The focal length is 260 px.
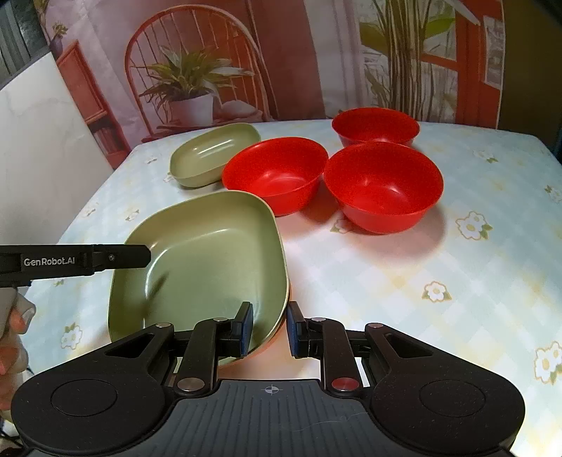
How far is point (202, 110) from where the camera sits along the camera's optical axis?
59.2cm

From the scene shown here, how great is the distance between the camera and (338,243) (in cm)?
24.9

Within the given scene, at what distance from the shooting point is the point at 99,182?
0.936m

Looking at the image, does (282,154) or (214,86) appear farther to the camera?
(214,86)

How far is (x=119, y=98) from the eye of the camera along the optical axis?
24.23 inches

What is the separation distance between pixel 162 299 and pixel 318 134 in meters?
0.354

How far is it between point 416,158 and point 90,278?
44.0 centimetres

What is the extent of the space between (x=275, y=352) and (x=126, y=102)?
80.7 centimetres

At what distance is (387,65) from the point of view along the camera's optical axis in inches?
14.83

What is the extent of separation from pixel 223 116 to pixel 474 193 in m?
0.568

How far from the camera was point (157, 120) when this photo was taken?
657mm

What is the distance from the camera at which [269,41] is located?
412 millimetres

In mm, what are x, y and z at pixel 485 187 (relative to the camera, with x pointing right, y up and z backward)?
(275, 75, -245)

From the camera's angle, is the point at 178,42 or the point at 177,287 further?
the point at 178,42

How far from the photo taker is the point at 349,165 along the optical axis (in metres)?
0.265

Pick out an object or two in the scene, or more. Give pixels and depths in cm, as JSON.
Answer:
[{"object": "bowls", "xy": [383, 186], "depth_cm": 27.2}]

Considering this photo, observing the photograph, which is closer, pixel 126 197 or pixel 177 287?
pixel 177 287

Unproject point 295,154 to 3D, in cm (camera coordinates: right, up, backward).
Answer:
(3.0, 11.2, -30.7)
